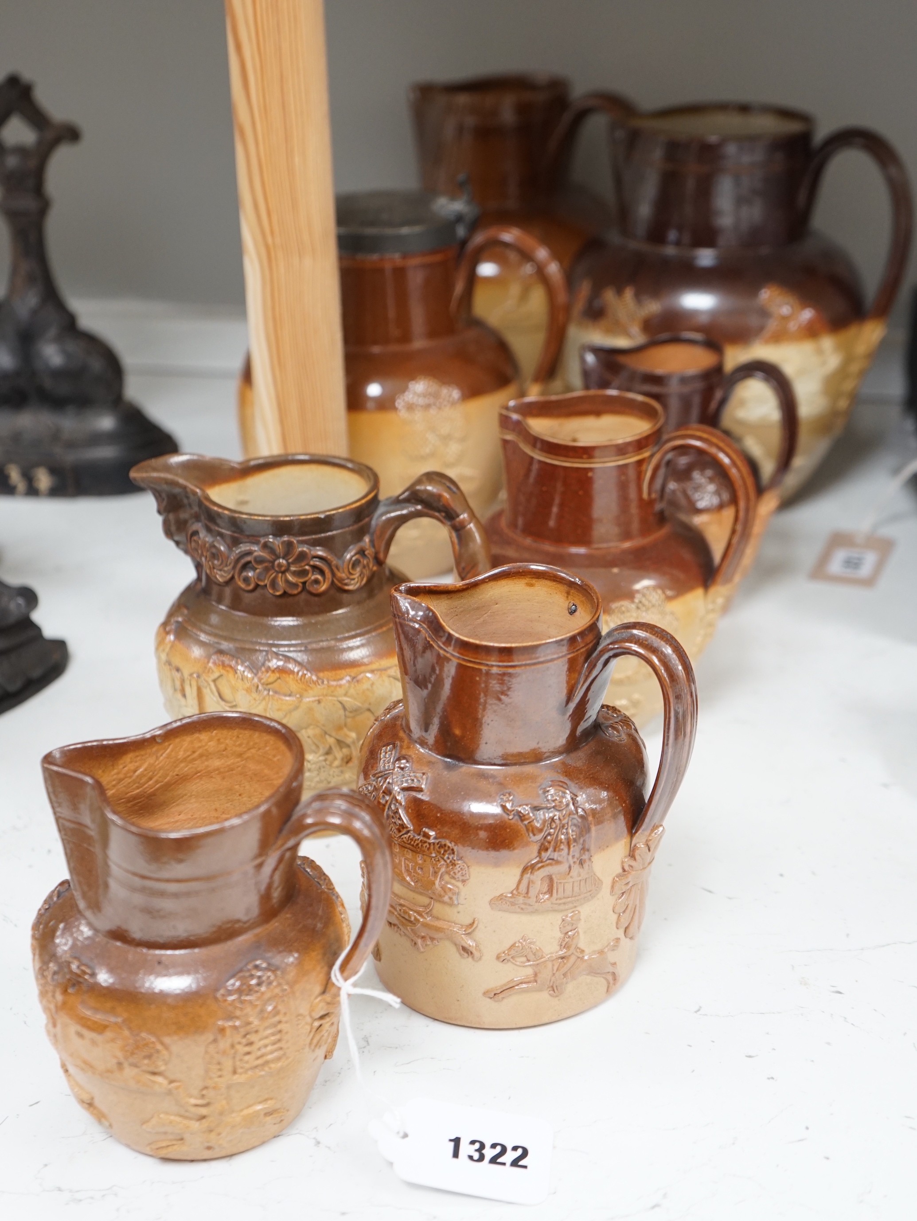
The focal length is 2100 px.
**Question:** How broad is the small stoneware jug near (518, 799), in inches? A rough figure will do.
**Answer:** 4 in

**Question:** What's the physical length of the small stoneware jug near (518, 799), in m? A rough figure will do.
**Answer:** It's 0.16 m long.

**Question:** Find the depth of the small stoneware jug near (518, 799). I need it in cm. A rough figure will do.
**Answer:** Estimated at 70 cm.

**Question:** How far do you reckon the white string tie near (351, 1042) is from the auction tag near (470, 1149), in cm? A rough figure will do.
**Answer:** ~5 cm

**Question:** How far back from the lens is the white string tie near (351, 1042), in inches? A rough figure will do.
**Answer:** Roughly 27 in from the viewpoint.

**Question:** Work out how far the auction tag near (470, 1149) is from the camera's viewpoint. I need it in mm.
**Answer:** Its depth is about 690 mm.

